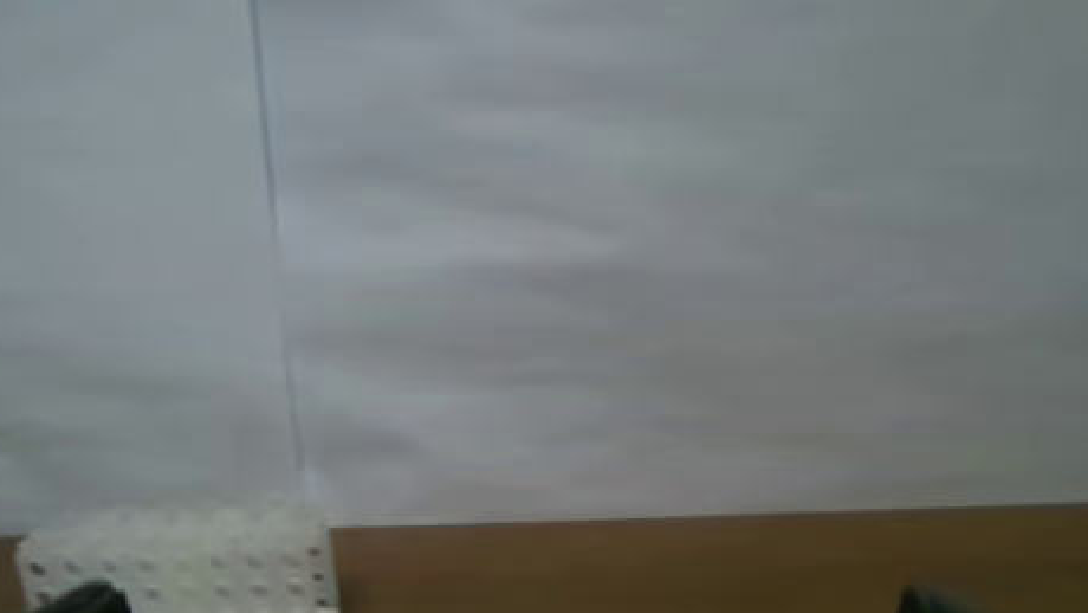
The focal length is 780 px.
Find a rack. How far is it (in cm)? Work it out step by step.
Position in the image: (183, 588)
Opposite edges: (22, 587), (337, 582)
Size in pixels = sqrt((337 - 22)^2 + (587 - 582)^2) = 315 px
Physical size ≈ 19.2 cm
Depth = focal length * physical size / size in pixels = 780 * 19.2 / 315 = 47.5 cm
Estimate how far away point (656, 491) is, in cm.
65.8
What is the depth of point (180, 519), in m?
0.484
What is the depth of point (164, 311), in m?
0.621
